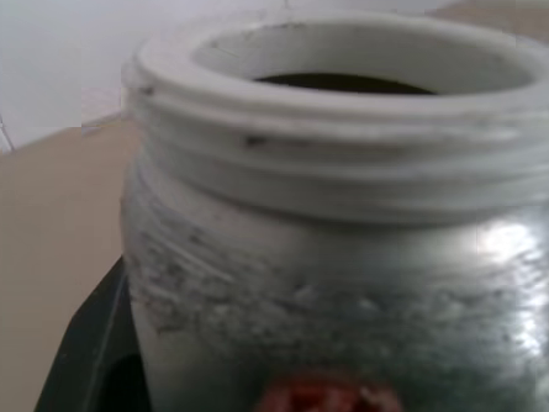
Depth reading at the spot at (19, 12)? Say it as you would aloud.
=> Four hundred seventy-eight millimetres.
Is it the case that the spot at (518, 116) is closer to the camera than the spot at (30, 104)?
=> Yes.
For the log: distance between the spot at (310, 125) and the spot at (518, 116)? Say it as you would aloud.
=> Twenty-nine millimetres.
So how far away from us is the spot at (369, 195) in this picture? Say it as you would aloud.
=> Sixty-seven millimetres.
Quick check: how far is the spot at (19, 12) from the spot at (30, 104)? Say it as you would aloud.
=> Ninety-seven millimetres.
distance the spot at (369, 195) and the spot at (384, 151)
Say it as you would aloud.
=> Six millimetres.
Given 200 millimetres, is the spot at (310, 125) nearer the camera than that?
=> Yes.
